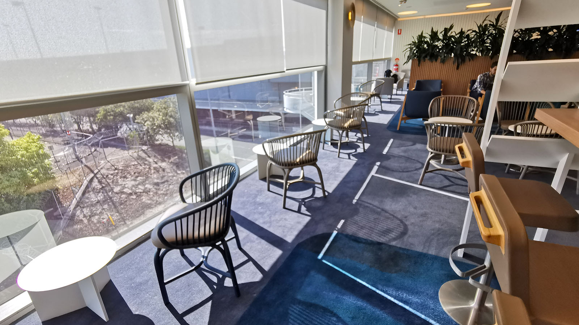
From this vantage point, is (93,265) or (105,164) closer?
(93,265)

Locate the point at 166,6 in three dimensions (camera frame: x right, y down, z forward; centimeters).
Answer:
(-94, -119, 204)

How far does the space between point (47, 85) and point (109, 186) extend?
0.90 m

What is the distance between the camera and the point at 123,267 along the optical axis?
6.56 feet

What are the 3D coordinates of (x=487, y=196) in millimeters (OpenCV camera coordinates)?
(592, 101, 799)

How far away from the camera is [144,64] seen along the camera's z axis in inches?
77.0

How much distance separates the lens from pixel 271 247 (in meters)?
2.15

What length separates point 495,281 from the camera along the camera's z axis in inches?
67.8

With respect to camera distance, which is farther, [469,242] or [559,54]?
[559,54]

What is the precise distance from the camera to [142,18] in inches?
74.5

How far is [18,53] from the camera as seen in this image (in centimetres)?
138

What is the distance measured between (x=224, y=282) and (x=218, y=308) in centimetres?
21

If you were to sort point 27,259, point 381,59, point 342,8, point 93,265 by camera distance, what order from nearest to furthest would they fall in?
point 93,265 < point 27,259 < point 342,8 < point 381,59

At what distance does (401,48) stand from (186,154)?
10.7m

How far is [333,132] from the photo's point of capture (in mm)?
4707

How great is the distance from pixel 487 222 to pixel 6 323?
2.57 m

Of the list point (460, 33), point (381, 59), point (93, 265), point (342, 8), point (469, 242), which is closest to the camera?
point (93, 265)

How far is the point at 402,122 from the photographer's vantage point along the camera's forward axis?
5.88m

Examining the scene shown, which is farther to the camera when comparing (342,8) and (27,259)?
(342,8)

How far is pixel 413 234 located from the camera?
2.24m

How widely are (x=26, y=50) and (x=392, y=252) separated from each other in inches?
102

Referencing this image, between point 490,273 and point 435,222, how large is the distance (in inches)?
40.9

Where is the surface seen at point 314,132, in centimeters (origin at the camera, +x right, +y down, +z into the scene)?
(24, -29, 258)
